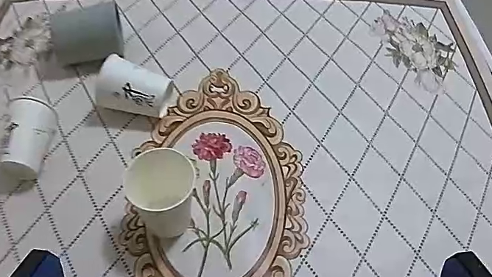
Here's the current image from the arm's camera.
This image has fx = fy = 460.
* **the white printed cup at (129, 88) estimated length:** 99 mm
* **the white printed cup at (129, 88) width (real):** 59 mm
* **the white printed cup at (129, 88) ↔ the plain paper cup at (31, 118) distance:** 131 mm
